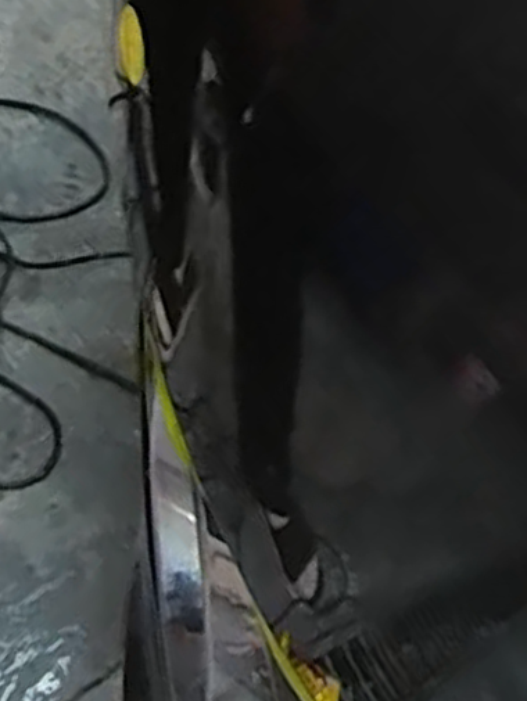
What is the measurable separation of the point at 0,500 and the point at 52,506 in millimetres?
54

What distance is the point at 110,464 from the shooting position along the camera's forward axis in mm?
1148

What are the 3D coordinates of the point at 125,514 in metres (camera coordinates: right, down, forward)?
(-0.156, 0.186, 1.115)

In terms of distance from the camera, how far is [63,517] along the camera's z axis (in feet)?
3.389

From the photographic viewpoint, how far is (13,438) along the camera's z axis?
1.052 meters

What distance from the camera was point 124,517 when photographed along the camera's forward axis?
1116 mm

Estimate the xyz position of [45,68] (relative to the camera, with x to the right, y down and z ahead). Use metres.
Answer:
(-0.303, -0.391, 1.374)

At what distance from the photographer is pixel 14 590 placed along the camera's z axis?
985mm

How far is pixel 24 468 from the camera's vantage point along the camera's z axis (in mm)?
1041

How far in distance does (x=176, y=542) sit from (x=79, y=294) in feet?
2.873

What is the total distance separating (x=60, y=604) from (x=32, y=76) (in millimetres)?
742

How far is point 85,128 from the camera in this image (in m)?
1.342

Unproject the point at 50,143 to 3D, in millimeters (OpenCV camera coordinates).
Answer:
(-282, -274, 1310)

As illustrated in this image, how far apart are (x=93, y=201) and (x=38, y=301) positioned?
15.6 centimetres

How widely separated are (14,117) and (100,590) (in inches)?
25.94

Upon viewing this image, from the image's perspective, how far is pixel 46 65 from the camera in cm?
137.9

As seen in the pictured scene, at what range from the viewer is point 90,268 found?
1.272 meters

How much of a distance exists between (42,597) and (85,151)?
0.600 m
